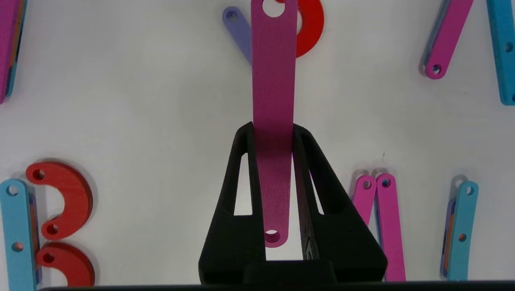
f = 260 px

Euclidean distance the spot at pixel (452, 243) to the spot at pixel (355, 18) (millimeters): 248
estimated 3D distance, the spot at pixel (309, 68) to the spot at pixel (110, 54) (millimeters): 180
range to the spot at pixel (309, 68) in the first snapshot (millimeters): 244
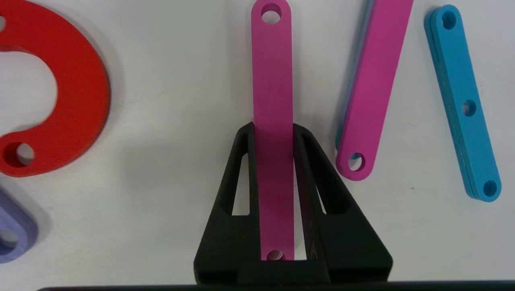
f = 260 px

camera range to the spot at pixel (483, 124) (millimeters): 148
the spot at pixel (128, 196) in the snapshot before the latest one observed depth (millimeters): 241
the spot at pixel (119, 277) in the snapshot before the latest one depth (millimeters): 249
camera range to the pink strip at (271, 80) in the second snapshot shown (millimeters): 110
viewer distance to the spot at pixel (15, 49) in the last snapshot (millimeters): 103
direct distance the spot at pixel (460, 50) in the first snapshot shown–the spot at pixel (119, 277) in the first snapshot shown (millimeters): 402
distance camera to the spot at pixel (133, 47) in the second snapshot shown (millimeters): 114
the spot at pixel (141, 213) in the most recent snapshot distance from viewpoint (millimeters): 118
